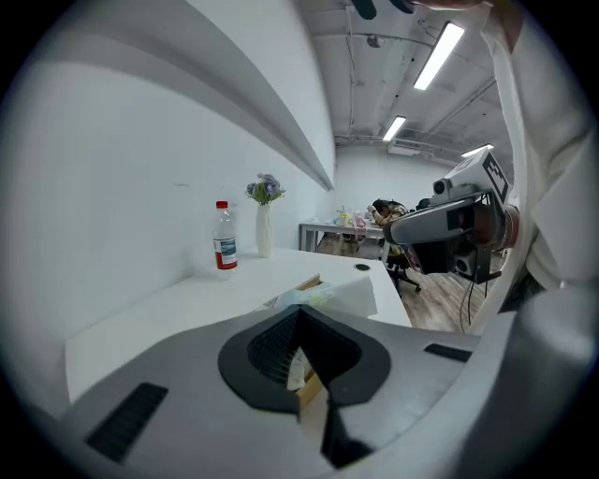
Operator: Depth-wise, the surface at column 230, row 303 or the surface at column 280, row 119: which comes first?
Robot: The surface at column 230, row 303
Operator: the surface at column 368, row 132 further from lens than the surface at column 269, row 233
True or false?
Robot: True
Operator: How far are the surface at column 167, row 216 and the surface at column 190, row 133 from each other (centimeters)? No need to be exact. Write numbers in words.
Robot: Twenty-seven centimetres
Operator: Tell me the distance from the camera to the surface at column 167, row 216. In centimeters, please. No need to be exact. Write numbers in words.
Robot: Thirty-one centimetres
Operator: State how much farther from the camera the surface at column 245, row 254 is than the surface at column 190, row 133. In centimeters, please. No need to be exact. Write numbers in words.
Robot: Twenty-nine centimetres
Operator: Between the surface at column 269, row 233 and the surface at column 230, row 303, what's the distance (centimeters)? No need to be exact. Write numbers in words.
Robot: Thirty-one centimetres
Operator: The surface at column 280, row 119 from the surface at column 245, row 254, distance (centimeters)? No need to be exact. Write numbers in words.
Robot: Seventy-nine centimetres
